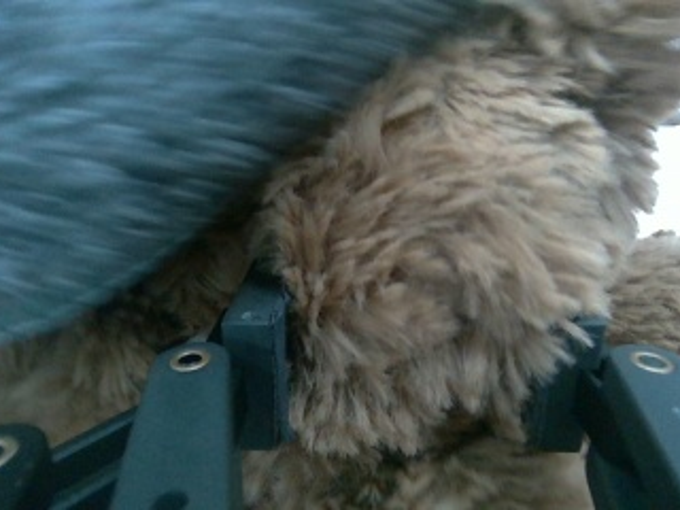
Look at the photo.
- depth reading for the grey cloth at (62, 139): 2.8 in
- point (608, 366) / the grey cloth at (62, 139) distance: 3.5 in
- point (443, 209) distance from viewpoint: 2.9 in
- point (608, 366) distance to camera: 2.7 in
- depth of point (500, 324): 2.8 in
